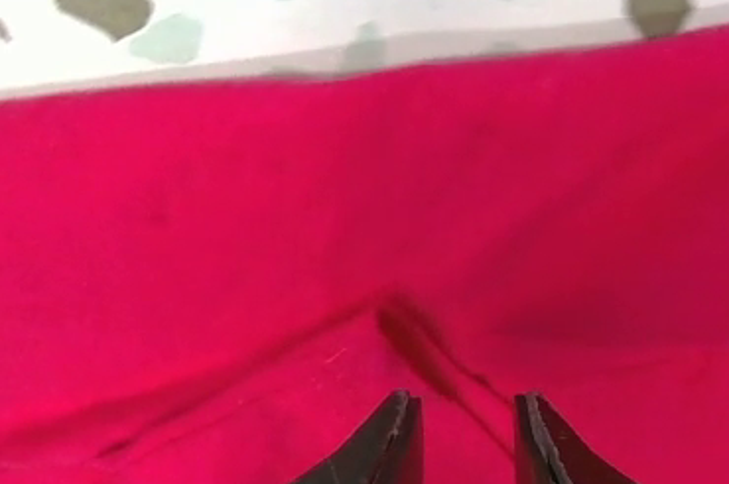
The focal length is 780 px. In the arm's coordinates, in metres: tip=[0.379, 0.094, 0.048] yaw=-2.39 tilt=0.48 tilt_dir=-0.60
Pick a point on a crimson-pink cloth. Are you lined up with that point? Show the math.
Crimson-pink cloth: at (117, 305)
Where the gripper would land: (484, 327)
Gap right in the picture: about -0.091 m
Gap up in the picture: about 0.002 m
Picture right, in the arm's axes = (cos(yaw), sin(yaw)) = (cos(-2.39), sin(-2.39)) = (-0.731, -0.683)
Picture up, in the arm's axes = (-sin(yaw), cos(yaw)) = (0.683, -0.731)
Move = gap right * picture right + gap up * picture up = -0.091 * (-0.731, -0.683) + 0.002 * (0.683, -0.731) = (0.068, 0.061) m
New position = tip + move = (0.379, 0.094) + (0.068, 0.061) = (0.447, 0.155) m
Length of the move = sqrt(0.068^2 + 0.061^2) = 0.091 m
Lined up (within 0.02 m)? 0.091 >= 0.02, so no
